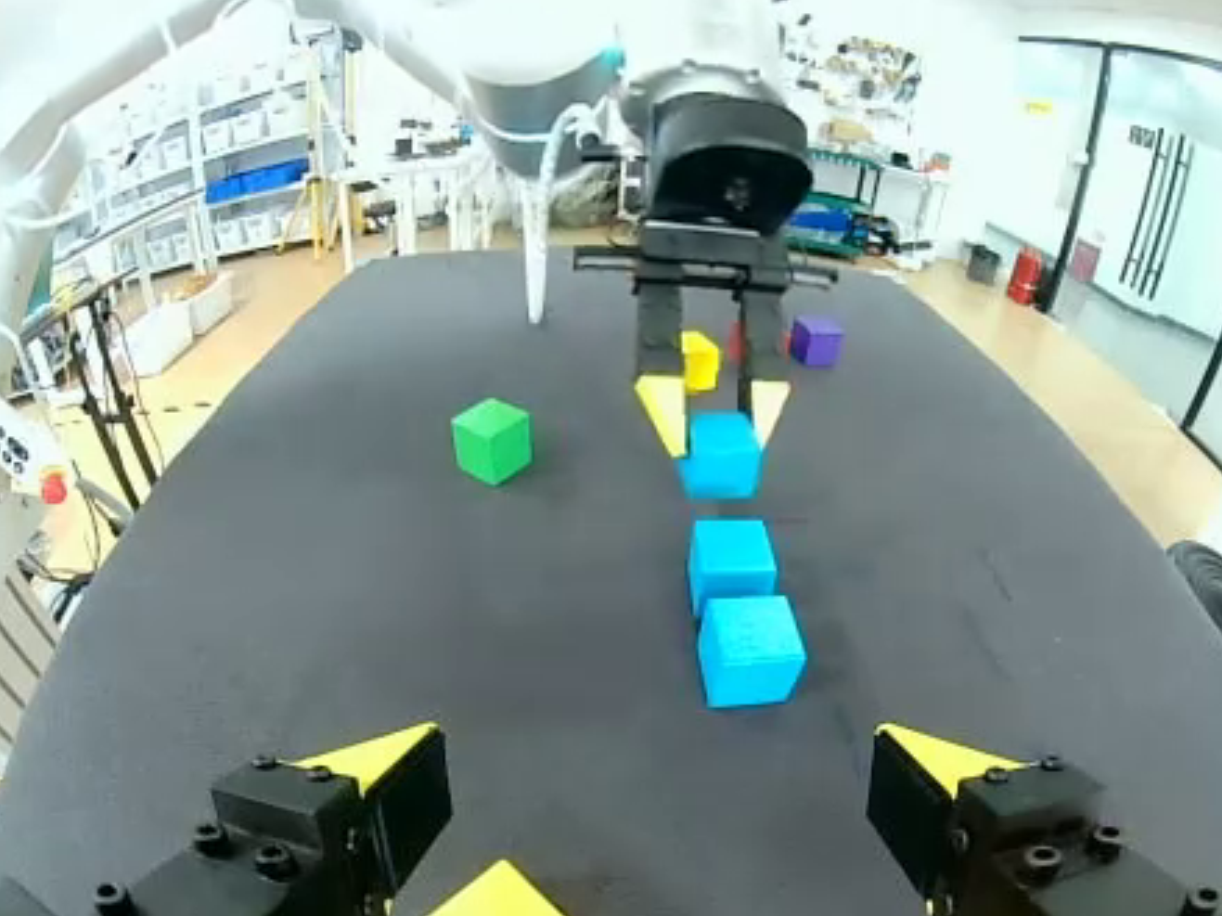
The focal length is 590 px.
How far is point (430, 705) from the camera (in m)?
0.20
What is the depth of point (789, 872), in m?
0.16
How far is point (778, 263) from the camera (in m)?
0.27
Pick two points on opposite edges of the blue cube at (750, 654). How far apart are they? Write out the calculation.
True span: about 3.9 cm
Edge pixels: (745, 599), (756, 704)
Apparent span = sqrt((756 - 745)^2 + (704 - 599)^2) = 106 px
